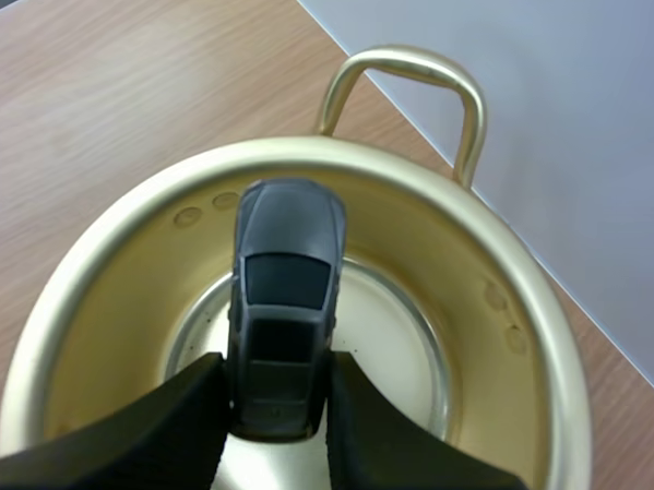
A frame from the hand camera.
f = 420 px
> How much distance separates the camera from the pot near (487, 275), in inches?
5.3 inches or so.
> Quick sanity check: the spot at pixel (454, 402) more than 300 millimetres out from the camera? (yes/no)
no
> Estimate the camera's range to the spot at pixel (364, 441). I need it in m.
It's about 0.065 metres away.
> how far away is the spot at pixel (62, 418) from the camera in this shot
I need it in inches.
It's about 4.9 inches away.
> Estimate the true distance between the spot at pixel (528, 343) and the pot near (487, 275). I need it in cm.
Roughly 2.4 centimetres.
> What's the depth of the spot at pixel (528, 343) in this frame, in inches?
5.0 inches from the camera.
